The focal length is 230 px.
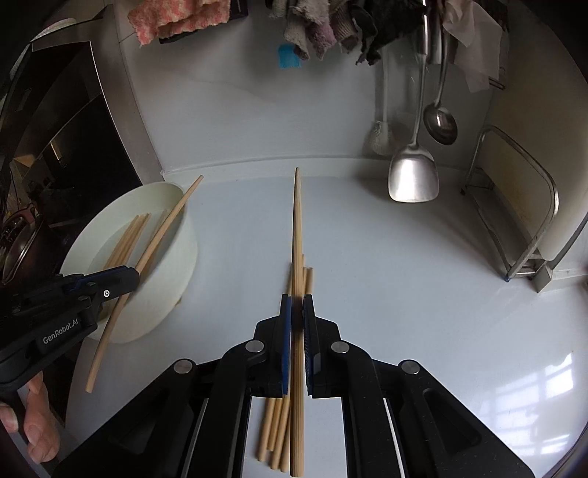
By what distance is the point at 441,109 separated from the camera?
0.243m

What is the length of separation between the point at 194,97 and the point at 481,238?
567 millimetres

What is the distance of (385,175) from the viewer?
39.5 cm

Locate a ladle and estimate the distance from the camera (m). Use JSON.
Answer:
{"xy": [440, 126], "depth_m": 0.251}

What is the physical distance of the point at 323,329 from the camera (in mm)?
91

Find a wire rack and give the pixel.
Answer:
(522,220)

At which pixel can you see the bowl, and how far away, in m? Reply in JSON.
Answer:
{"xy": [176, 272], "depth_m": 0.241}

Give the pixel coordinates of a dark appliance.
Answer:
(55, 146)

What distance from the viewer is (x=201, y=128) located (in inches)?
14.59

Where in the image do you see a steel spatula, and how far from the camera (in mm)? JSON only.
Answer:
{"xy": [413, 176], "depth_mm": 307}

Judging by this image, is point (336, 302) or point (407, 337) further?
point (336, 302)

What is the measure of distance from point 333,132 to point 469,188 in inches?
11.38

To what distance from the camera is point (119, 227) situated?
35.8 cm

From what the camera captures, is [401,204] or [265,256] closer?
[265,256]

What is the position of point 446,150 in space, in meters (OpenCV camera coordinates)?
(0.288, -0.192, 0.330)

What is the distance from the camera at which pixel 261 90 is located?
0.311m

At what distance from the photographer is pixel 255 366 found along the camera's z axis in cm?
7.1

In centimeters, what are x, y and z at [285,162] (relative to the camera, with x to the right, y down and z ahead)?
(-1.9, -17.0, 41.0)

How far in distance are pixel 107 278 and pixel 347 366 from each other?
0.533 ft

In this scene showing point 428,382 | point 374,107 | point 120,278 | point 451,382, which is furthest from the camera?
point 374,107

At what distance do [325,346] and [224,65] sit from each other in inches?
16.59

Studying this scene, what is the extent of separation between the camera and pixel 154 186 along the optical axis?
337 millimetres
